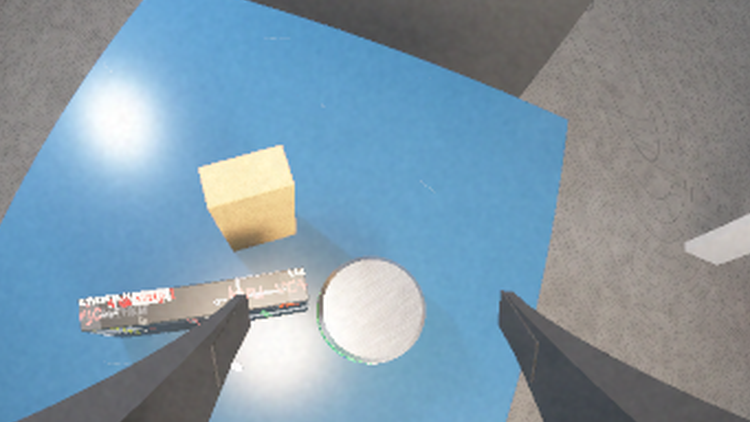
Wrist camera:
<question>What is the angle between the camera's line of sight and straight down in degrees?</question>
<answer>20 deg</answer>
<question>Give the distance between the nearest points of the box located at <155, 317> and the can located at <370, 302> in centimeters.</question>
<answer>0.7 cm</answer>
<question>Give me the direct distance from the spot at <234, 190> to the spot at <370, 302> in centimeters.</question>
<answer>14.0 cm</answer>
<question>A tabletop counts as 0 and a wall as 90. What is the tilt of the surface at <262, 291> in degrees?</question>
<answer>0 deg</answer>
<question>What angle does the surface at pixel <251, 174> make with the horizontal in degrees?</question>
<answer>0 deg</answer>
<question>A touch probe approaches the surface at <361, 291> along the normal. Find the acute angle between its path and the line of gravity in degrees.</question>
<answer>0 deg</answer>
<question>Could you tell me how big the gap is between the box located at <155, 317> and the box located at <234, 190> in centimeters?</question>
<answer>3.7 cm</answer>
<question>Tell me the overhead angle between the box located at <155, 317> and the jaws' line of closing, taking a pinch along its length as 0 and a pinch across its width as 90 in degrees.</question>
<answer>12 deg</answer>
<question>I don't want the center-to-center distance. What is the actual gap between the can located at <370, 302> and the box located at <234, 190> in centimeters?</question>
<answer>4.8 cm</answer>
